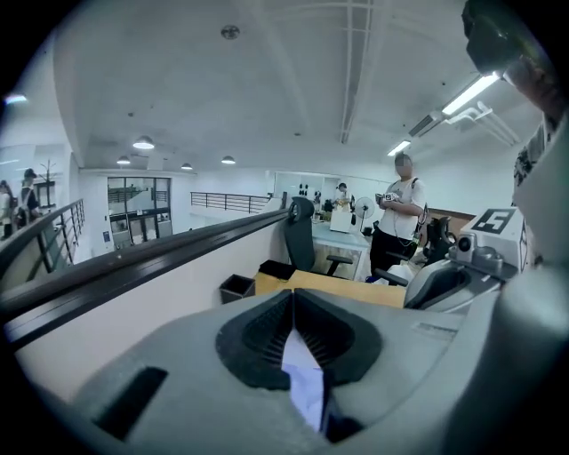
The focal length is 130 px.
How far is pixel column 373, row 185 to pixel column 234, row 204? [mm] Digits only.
5986

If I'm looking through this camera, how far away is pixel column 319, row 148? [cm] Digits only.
469.5

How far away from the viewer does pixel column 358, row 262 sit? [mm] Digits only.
1356

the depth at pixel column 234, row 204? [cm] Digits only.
593.5

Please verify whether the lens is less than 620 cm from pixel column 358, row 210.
Yes.

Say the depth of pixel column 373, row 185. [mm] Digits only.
4548

